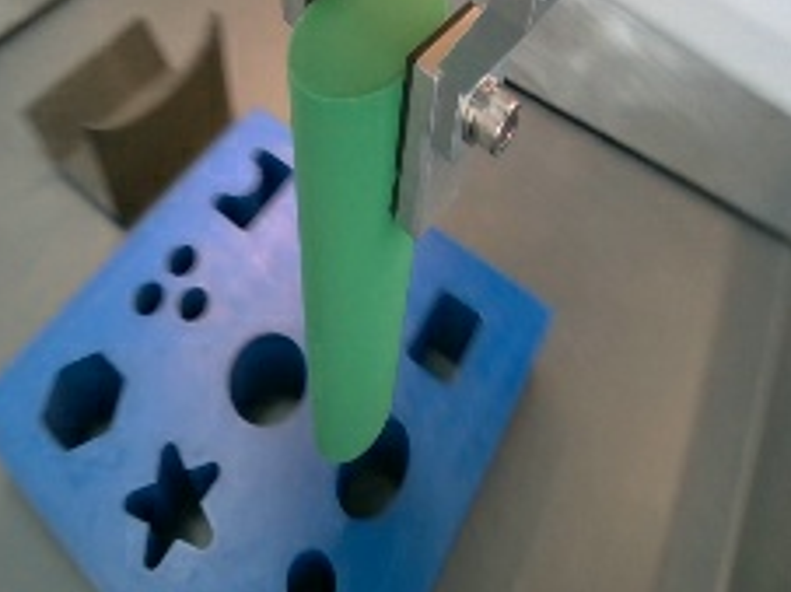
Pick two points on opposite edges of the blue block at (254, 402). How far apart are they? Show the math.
Physical size ~ 22.4 cm
Opposite edges: (106, 266), (438, 572)
Size in pixels = sqrt((438 - 106)**2 + (572 - 266)**2) = 452 px
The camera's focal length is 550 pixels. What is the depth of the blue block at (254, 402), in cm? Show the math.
Distance = focal length * physical size / size in pixels = 550 * 22.4 / 452 = 27.3 cm
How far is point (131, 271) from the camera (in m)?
0.325
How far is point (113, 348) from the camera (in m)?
0.300
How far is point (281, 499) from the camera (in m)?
0.261
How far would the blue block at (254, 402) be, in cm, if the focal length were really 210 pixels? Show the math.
Distance = focal length * physical size / size in pixels = 210 * 22.4 / 452 = 10.4 cm
